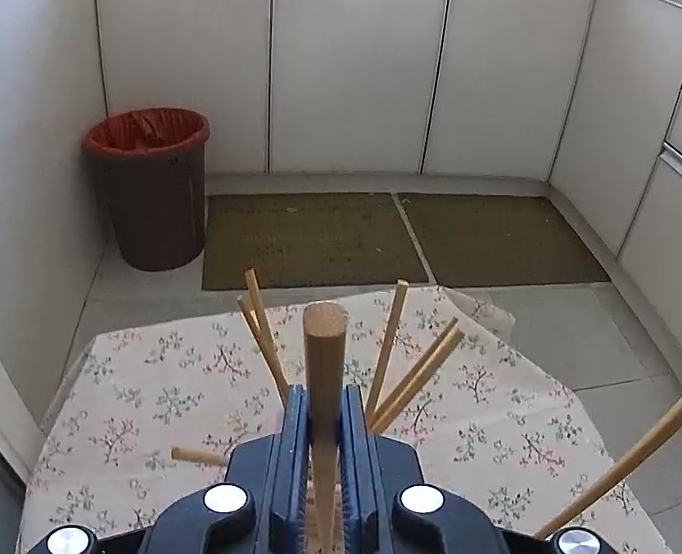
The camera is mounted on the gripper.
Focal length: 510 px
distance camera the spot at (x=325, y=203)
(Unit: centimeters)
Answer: 133 centimetres
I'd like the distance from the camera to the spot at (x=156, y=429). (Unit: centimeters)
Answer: 48 centimetres
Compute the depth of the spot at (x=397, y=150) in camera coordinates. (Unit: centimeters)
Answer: 128 centimetres
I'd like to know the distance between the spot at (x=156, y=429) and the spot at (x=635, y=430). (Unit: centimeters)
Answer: 84 centimetres
